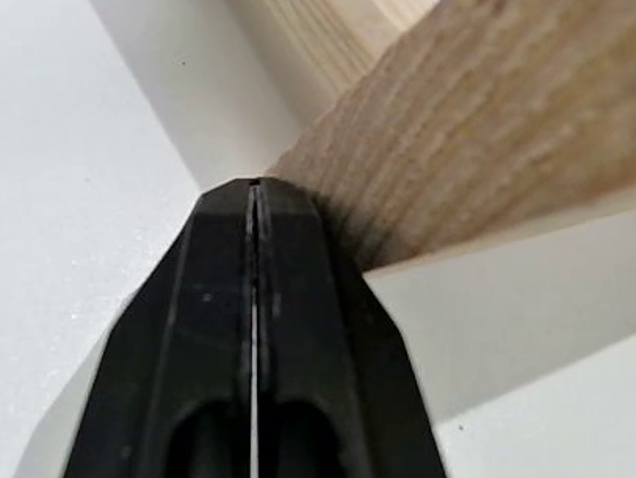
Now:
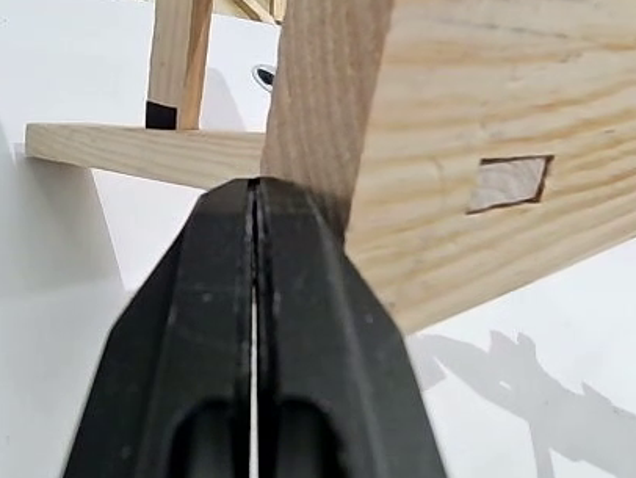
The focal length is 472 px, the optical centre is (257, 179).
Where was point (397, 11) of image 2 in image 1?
moved
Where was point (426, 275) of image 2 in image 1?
moved
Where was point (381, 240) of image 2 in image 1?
moved
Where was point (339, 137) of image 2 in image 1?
moved
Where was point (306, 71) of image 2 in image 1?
moved
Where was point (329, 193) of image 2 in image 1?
moved
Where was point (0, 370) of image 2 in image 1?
out of view
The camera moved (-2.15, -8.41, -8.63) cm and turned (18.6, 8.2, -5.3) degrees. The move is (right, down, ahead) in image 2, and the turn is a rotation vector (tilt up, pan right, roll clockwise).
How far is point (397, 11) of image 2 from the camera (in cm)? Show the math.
Match in image 1: it moved, so can't triangulate
Depth ≈ 7.7 cm
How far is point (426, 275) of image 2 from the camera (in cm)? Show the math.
Match in image 1: it moved, so can't triangulate
Depth ≈ 10.3 cm
